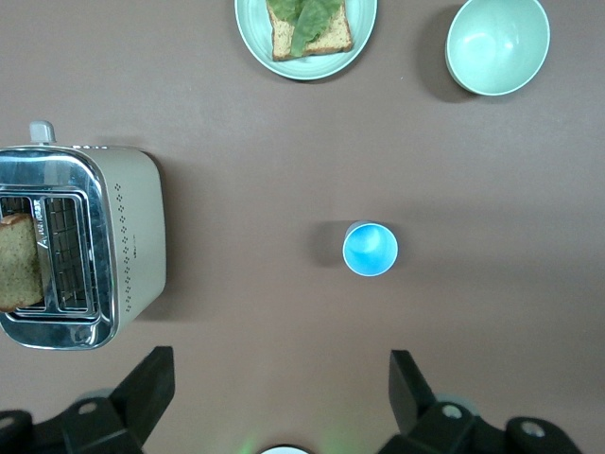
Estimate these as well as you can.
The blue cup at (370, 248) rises 2.7 inches from the tabletop.
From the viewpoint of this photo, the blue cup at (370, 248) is 23.4 inches away.
